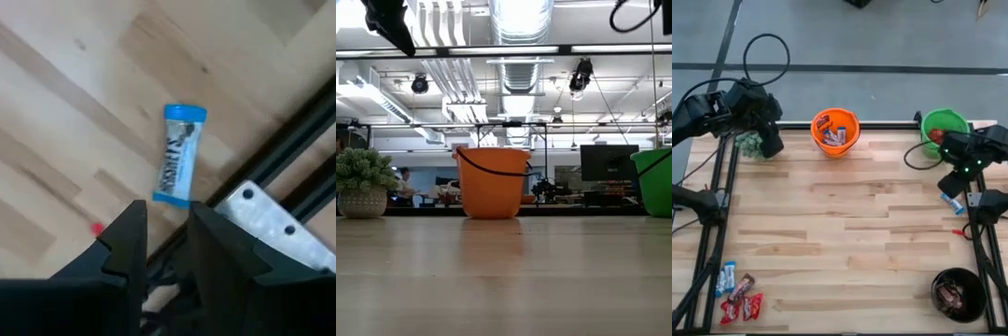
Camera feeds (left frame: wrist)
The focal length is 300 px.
[request] Is the gripper going to be short of the blue-and-white candy bar seen at (180,167) even after moving 8 centimetres in the direction it points?
[reply] Yes
[request] Which way is the blue-and-white candy bar seen at (180,167) from the fingertips, left or right, and how far? Report lengths in cm. Digits only. Use signs: + is left.
[reply] -1.9
